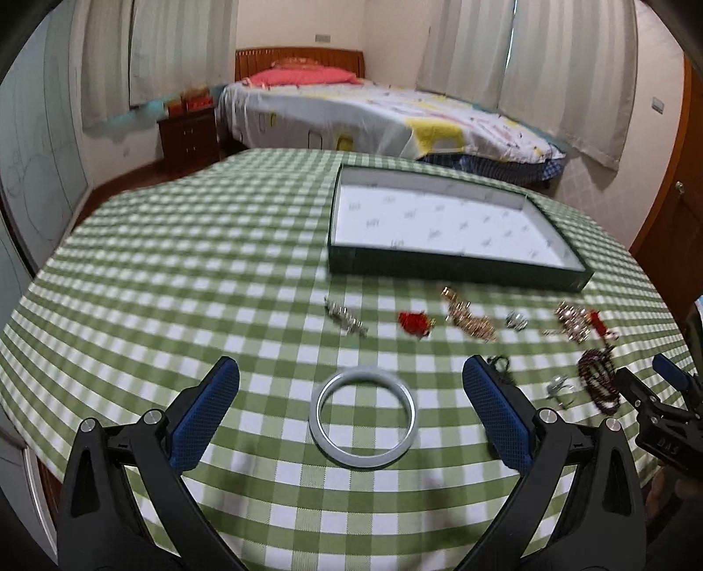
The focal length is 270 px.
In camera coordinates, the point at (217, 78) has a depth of 153.2 centimeters.
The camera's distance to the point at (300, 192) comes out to 37.2 centimeters.
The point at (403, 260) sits 23.7 centimeters from the camera.
